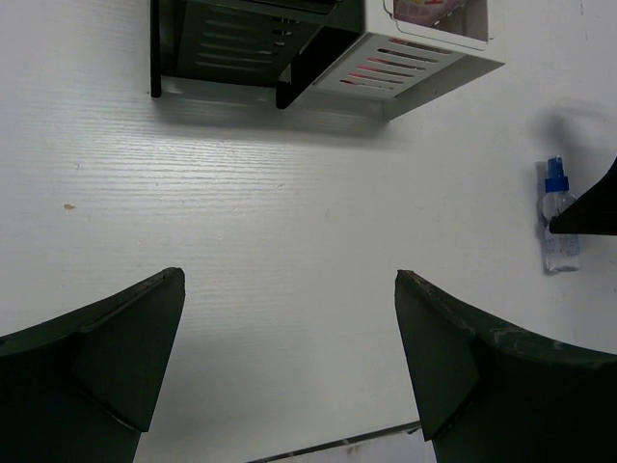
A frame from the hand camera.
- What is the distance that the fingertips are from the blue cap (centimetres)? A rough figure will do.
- 40 centimeters
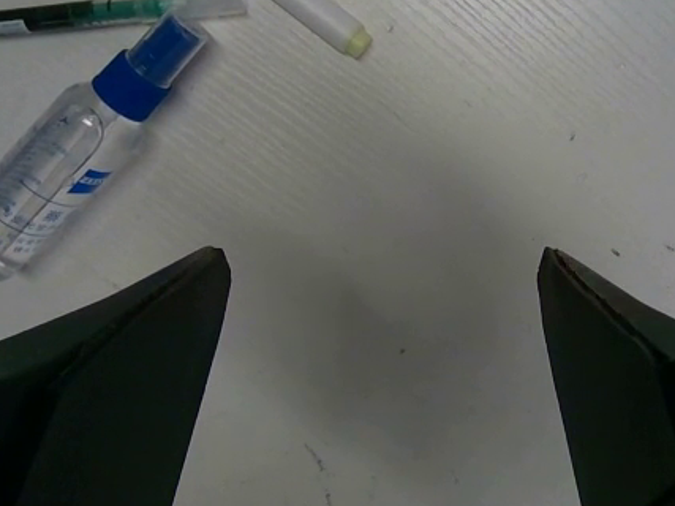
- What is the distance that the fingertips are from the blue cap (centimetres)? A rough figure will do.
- 13 centimeters
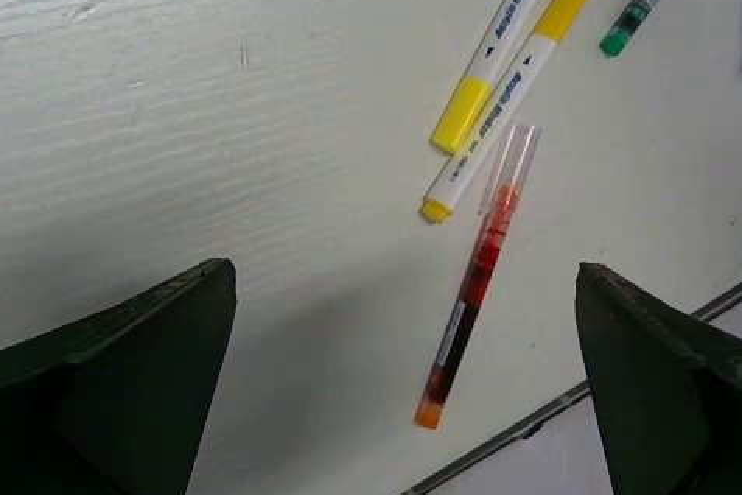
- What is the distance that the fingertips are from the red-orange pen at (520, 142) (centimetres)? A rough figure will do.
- 14 centimeters
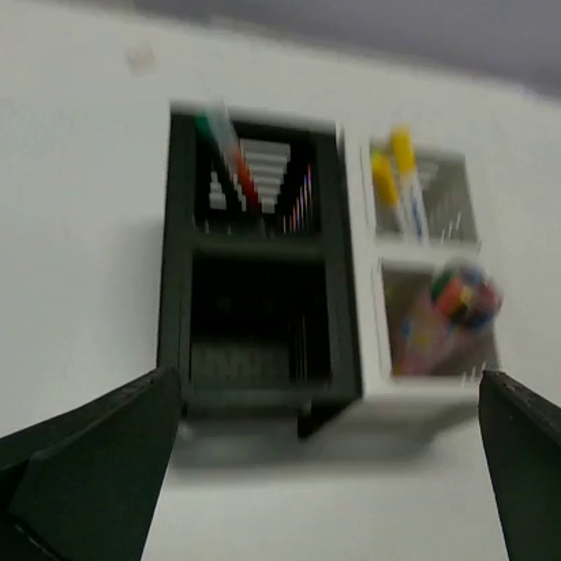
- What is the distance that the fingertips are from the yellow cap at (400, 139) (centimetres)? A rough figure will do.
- 26 centimeters
